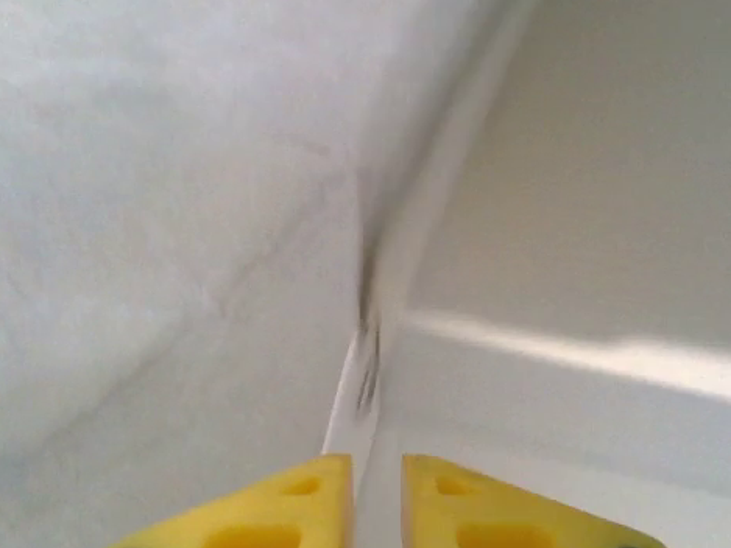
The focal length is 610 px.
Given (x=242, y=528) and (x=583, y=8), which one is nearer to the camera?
(x=242, y=528)

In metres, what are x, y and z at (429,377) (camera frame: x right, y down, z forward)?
(0.018, 0.030, 0.176)

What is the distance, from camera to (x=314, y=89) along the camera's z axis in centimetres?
22.4

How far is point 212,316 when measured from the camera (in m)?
0.173

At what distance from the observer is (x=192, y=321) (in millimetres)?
171

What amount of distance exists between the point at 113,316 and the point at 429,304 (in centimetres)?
9.2

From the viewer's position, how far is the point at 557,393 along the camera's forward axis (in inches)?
7.11

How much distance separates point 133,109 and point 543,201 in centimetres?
14.7

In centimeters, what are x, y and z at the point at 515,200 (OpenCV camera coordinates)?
(5.4, -2.7, 21.8)

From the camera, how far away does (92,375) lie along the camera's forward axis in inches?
6.30

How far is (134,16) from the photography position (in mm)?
232

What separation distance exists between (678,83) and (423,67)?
11.7 cm

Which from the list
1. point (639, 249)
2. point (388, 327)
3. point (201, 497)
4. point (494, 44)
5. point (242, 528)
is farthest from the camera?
point (494, 44)

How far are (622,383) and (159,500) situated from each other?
0.134 meters

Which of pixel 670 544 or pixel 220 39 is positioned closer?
pixel 670 544

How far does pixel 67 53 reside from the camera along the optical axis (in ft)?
0.714

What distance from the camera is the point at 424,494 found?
3.00 inches
